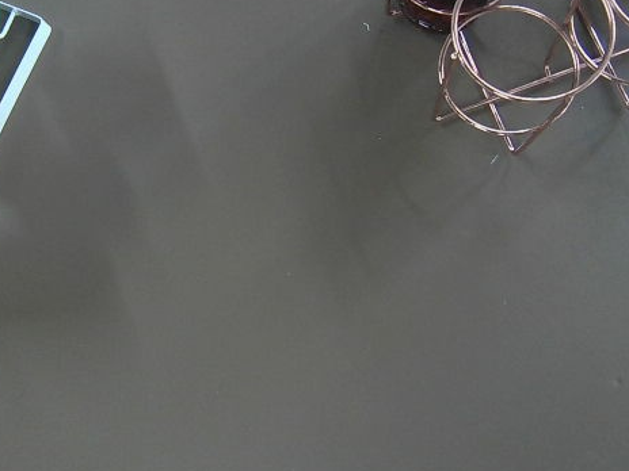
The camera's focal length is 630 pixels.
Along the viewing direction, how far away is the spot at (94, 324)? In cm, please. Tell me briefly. In camera coordinates, the spot at (94, 324) has a depth of 45.6 centimetres.
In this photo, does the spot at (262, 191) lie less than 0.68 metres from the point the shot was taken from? Yes
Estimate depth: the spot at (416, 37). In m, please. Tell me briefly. From where the picture was taken, the spot at (416, 37) is about 0.469 metres away.
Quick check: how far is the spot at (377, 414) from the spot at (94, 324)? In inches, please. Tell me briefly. The distance from the spot at (377, 414) to the spot at (94, 324) is 8.4 inches.
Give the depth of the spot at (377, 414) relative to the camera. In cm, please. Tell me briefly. The distance between the lens and the spot at (377, 414) is 43.3 centimetres.
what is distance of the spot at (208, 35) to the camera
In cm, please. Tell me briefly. The spot at (208, 35) sits 48.2 centimetres from the camera.
